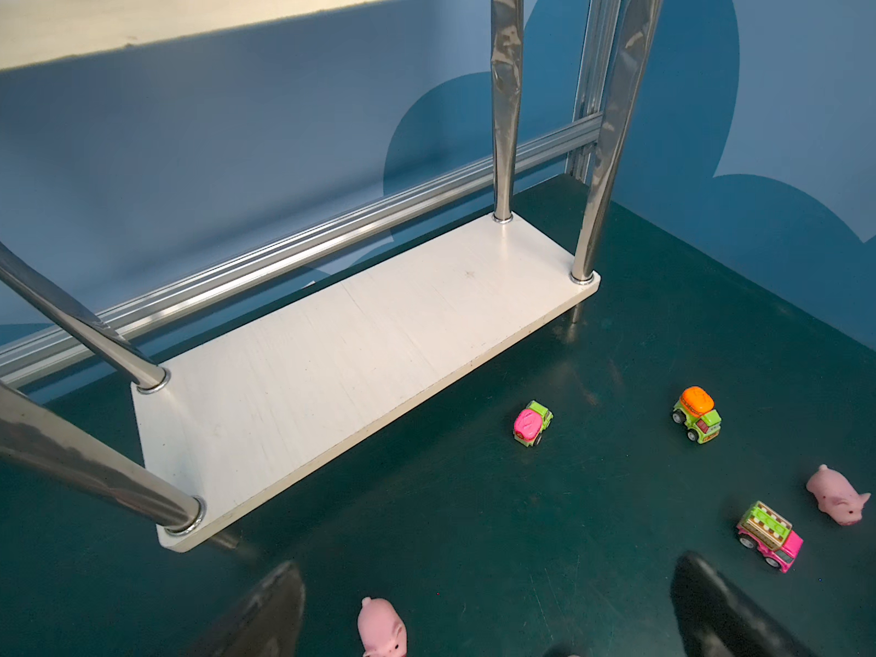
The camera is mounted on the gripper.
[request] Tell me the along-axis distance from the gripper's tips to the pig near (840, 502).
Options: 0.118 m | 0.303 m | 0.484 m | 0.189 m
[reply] 0.189 m
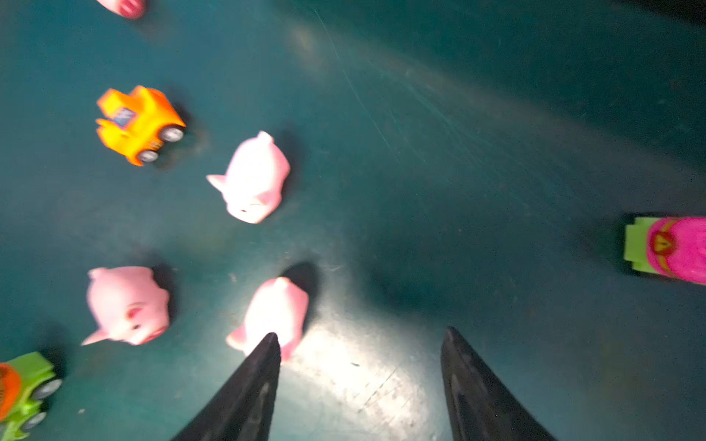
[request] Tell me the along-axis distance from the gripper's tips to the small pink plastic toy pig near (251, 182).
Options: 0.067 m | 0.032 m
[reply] 0.067 m
